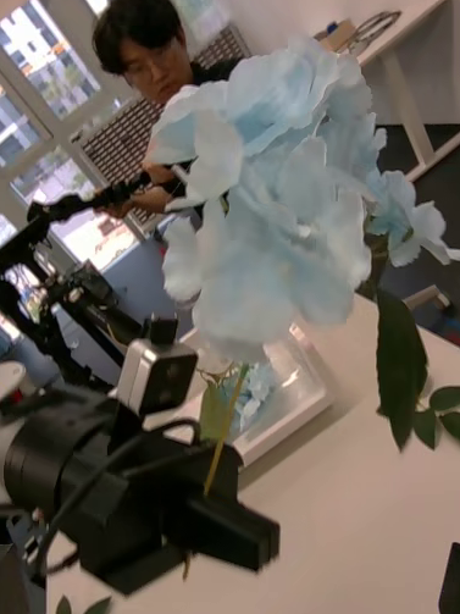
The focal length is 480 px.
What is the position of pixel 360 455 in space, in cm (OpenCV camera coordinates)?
(17.0, 19.5, 62.2)

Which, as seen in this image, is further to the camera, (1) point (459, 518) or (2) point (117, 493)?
(1) point (459, 518)

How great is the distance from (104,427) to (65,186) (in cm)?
442.8

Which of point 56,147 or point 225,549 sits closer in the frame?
point 225,549

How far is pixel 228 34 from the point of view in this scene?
4.18 meters

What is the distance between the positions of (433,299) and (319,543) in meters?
1.47

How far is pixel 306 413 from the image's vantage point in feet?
2.24

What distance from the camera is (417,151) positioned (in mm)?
2635

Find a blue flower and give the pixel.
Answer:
[284, 210]

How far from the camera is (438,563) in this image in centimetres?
47.4

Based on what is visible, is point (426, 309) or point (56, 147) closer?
point (426, 309)

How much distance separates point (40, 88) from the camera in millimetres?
4021

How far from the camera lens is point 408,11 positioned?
241.6cm

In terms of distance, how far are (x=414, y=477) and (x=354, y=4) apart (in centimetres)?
300.3

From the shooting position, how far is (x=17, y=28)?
3.81 metres

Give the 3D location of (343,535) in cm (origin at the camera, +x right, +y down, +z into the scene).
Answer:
(13.3, 26.7, 55.3)

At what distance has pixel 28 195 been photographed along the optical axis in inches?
167.92

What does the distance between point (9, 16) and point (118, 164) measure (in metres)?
1.37
